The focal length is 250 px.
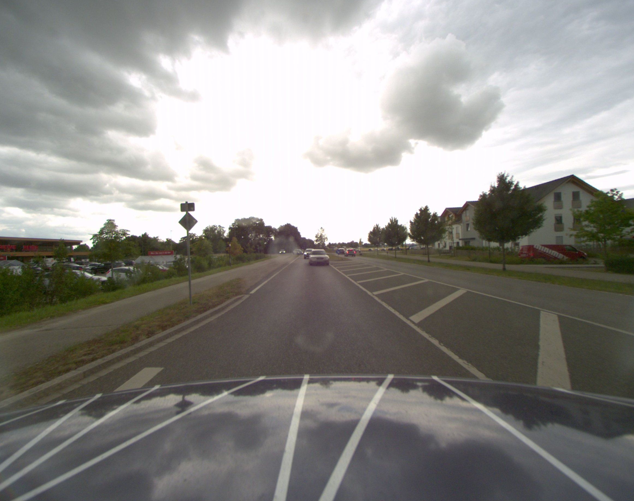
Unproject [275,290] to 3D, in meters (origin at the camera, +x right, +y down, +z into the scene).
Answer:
(-1.70, 1.59, 9.86)

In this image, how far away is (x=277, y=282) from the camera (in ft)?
39.8

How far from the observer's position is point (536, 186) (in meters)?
37.4

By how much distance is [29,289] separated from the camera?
29.8ft

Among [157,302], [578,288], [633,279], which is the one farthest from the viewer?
[633,279]

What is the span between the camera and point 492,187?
18.4m

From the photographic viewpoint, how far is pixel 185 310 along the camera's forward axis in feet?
22.4

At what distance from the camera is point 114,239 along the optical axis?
1500cm

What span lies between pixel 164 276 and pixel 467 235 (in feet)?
158

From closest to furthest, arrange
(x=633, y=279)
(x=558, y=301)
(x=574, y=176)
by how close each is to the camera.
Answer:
(x=558, y=301) < (x=633, y=279) < (x=574, y=176)

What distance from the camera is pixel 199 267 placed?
2426cm

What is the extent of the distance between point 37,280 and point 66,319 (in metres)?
5.02

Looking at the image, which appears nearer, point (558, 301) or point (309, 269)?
point (558, 301)

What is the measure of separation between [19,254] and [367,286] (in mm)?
81996

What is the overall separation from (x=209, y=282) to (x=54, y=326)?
7.81 meters

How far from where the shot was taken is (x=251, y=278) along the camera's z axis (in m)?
14.3

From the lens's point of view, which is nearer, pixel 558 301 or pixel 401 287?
pixel 558 301

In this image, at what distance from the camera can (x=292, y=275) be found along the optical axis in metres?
15.2

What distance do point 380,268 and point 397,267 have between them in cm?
165

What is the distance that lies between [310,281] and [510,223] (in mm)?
14596

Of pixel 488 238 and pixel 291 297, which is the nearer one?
pixel 291 297

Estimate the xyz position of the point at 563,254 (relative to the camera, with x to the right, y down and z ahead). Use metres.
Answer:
(23.44, 0.35, 24.73)

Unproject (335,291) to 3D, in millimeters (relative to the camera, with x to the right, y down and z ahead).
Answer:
(660, 1555, 9354)
